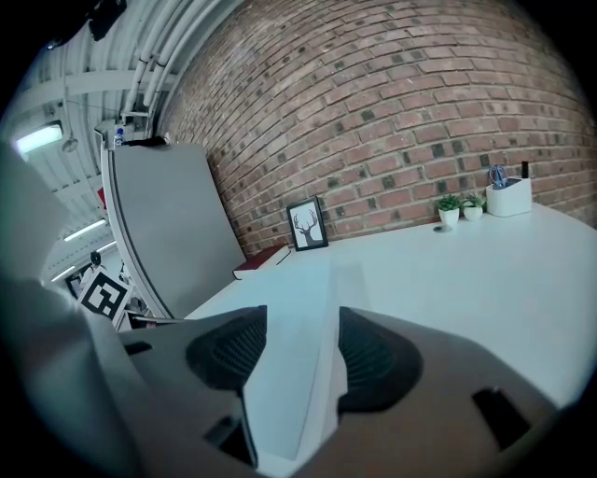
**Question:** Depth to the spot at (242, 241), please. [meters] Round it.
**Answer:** About 0.89 m from the camera.

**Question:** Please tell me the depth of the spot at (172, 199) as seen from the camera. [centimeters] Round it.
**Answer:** 51 cm.

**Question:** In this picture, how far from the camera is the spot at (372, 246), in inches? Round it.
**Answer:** Somewhere near 16 in.

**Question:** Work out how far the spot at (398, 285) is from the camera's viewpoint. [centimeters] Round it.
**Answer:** 23 cm or so.

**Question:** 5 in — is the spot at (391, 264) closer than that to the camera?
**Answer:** No

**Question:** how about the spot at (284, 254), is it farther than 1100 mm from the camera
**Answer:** No

